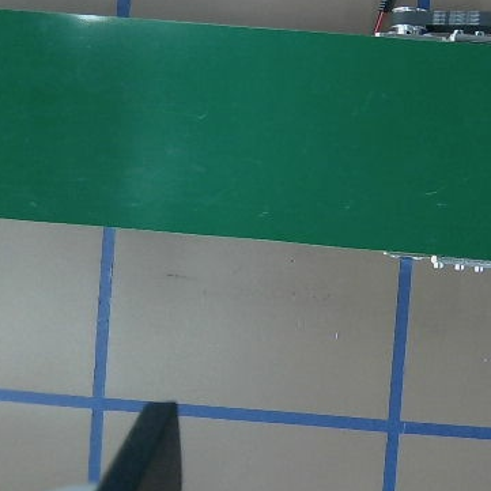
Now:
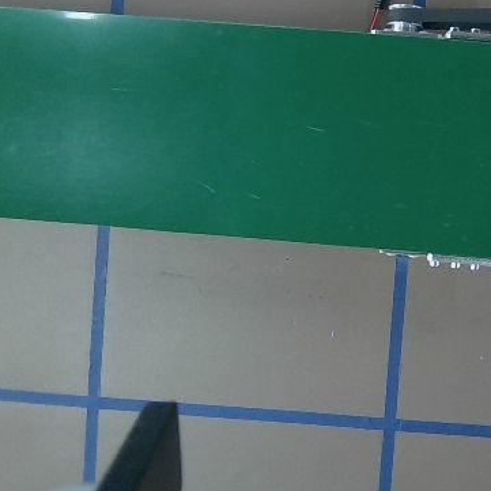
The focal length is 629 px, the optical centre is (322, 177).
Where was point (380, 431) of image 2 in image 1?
[384, 433]
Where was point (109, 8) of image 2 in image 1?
[114, 11]
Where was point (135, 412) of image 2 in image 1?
[137, 413]
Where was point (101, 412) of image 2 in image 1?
[106, 413]
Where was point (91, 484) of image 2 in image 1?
[93, 485]
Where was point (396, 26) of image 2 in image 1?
[400, 29]
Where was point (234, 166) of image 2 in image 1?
[239, 168]
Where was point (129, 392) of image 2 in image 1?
[134, 393]
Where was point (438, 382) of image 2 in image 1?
[442, 384]
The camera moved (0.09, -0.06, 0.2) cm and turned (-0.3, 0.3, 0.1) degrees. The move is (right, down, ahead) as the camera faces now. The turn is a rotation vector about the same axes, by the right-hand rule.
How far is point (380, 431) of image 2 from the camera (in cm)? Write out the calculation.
In image 1: (384, 433)
Lens distortion: small
Without the rotation = (384, 433) rotated by (0.3, -0.3, -0.1) degrees = (381, 429)
Parallax in y = 429 − 431 = -2 px, too small to triangulate
Estimated depth ≈ 51.9 cm
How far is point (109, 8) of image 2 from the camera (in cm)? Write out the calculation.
In image 1: (114, 11)
Lens distortion: small
Without the rotation = (114, 11) rotated by (0.3, -0.3, -0.1) degrees = (110, 8)
Parallax in x = 110 − 109 = 1 px, too small to triangulate
Estimated depth ≈ 50.7 cm
